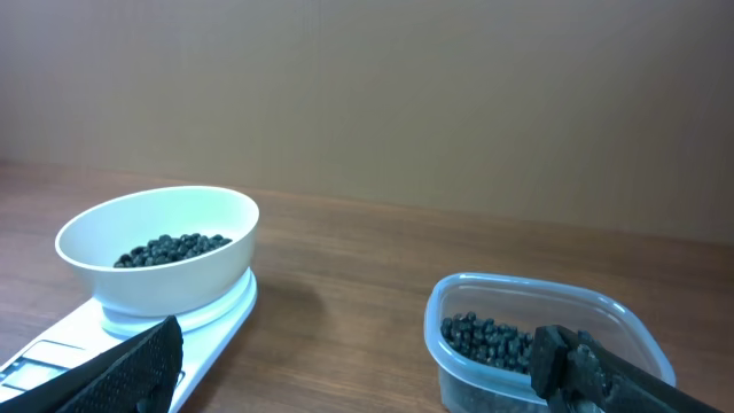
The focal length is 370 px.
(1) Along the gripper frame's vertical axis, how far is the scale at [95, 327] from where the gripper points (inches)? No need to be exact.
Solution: You'd move 6 inches down.
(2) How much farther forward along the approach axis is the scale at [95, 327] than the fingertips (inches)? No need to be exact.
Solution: About 7 inches.
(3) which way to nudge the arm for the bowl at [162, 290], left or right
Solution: The answer is left.
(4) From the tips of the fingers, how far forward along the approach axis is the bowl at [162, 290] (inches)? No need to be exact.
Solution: 6 inches.
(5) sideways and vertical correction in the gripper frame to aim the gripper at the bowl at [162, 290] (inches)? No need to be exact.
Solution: Move the gripper 6 inches left and 4 inches down.
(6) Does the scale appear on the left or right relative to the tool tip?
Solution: Should be left.
